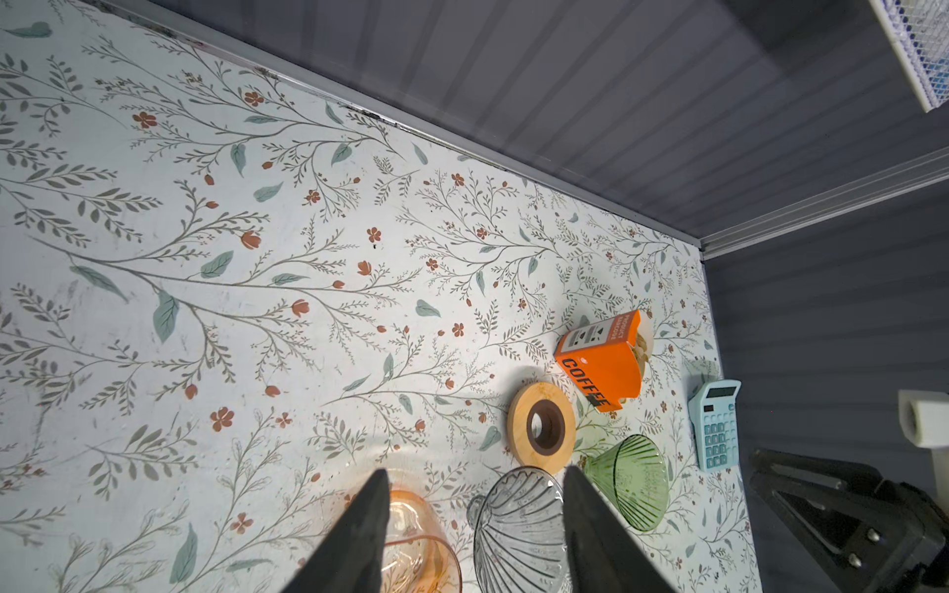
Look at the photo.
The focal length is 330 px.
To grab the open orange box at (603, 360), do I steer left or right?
right

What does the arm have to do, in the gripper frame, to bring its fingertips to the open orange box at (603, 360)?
right 6.4 inches; down 6.4 inches; forward 10.8 inches

